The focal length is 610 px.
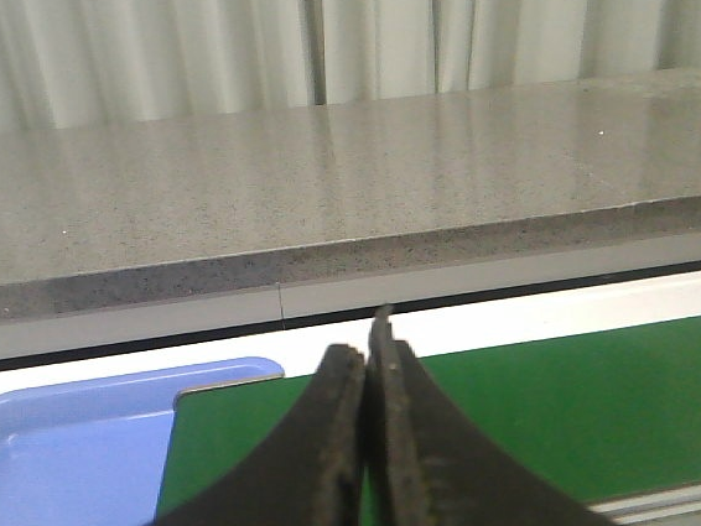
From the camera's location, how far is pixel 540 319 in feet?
2.038

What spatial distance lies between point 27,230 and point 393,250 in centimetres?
40.9

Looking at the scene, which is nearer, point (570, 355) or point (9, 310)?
point (570, 355)

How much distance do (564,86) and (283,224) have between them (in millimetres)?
781

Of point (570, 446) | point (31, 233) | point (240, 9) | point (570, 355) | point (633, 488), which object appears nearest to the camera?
point (633, 488)

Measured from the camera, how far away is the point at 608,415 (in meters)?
0.393

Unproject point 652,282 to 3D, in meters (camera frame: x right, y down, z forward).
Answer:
(0.332, 0.022, 0.665)

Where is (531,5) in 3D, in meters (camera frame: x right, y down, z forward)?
(0.362, -0.514, 1.194)

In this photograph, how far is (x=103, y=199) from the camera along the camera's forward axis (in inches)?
30.20

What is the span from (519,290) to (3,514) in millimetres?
508

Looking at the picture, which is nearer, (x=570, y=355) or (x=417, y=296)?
(x=570, y=355)

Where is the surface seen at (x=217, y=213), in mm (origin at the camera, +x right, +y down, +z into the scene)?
(-152, -57, 696)

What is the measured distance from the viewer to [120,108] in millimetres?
1167

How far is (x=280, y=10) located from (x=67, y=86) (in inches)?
16.08

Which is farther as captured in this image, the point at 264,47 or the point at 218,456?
the point at 264,47

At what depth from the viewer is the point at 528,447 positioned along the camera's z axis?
0.377 metres

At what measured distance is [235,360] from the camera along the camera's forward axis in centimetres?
54.8

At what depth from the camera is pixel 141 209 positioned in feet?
2.379

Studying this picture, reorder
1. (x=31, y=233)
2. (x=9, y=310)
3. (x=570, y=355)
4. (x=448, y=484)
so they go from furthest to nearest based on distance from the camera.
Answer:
(x=31, y=233)
(x=9, y=310)
(x=570, y=355)
(x=448, y=484)

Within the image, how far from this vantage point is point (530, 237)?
626 mm

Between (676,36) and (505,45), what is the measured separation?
369 mm

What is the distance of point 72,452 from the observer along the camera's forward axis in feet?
1.652

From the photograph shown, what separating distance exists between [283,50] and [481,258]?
70.0 cm
